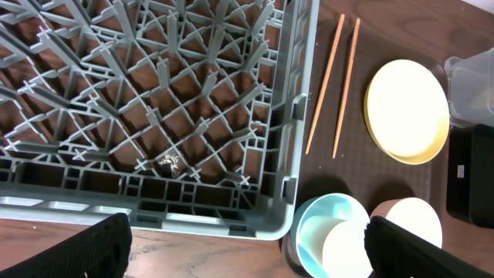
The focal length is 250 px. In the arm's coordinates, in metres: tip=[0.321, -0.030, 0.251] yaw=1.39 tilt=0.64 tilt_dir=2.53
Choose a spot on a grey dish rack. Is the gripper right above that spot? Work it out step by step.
Grey dish rack: pixel (69, 184)
Spot straight below the gripper: (191, 186)
Gap right in the picture ≈ -0.139 m
Gap up in the picture ≈ 0.003 m
Picture right, in the arm's axes = (cos(yaw), sin(yaw)) = (cos(1.39), sin(1.39)) = (0.180, 0.984)
Picture up, in the arm's axes = (-sin(yaw), cos(yaw)) = (-0.984, 0.180)
Move = gap right · picture right + gap up · picture up = -0.139 · (0.180, 0.984) + 0.003 · (-0.984, 0.180) = (-0.028, -0.136) m
New position = tip + move = (0.321, -0.030) + (-0.028, -0.136) = (0.293, -0.166) m
Distance to move = √((-0.028)² + (-0.136)²) = 0.139 m
Lined up (within 0.02 m)? 0.139 ≥ 0.02, so no
